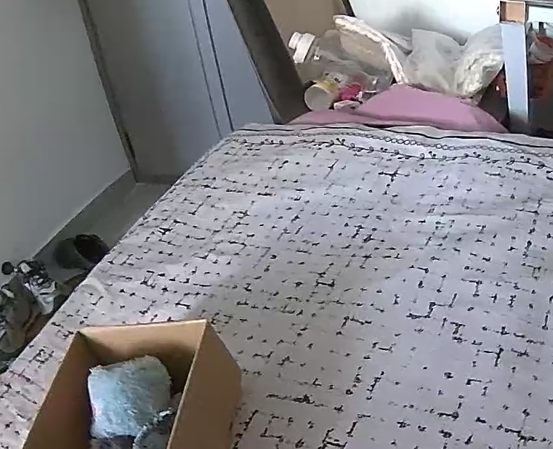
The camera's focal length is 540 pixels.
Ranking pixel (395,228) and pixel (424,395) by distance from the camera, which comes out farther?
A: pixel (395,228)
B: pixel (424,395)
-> A: pixel (395,228)
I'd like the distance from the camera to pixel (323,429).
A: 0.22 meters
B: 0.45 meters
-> B: 0.45 meters
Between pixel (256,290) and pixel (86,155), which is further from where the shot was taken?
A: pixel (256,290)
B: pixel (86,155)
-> B: pixel (86,155)
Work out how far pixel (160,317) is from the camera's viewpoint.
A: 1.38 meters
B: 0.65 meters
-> B: 0.65 meters
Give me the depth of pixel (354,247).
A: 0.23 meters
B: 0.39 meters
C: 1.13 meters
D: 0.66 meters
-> D: 0.66 meters
